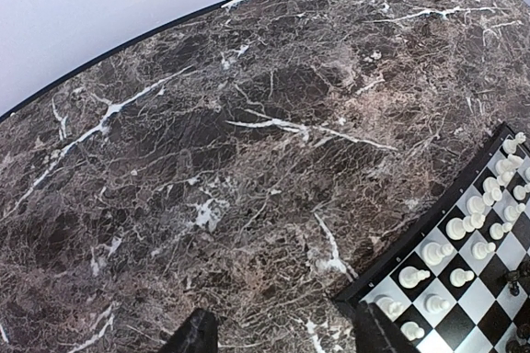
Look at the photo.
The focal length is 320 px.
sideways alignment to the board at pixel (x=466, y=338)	Right 158 mm
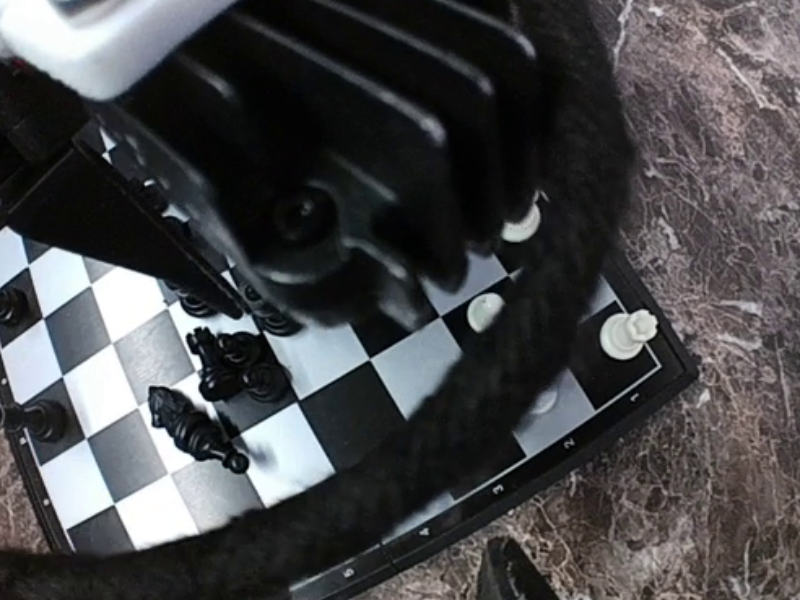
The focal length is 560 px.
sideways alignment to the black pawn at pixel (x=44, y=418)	Left 150 mm
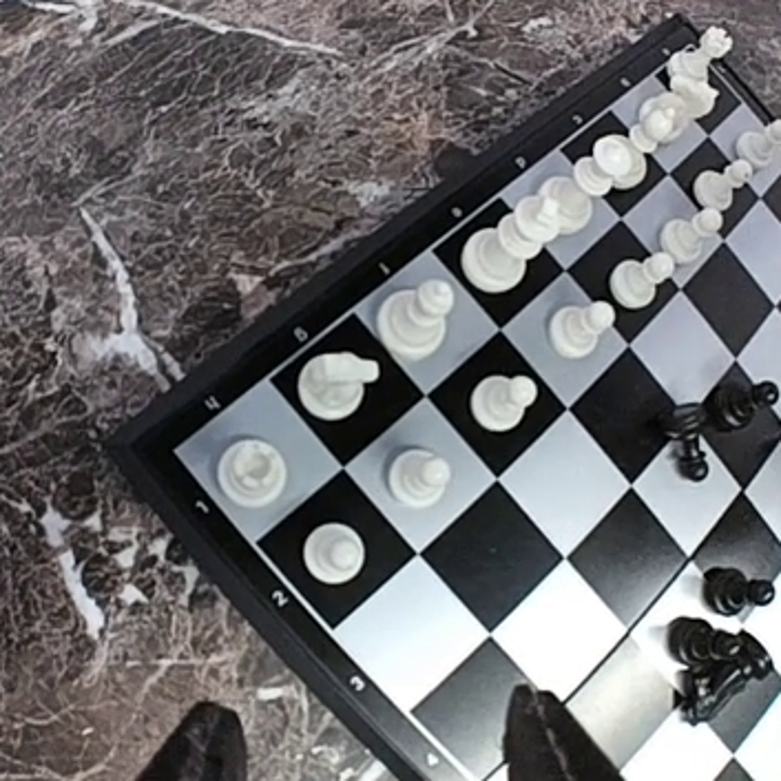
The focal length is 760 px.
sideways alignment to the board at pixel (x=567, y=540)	Right 58 mm
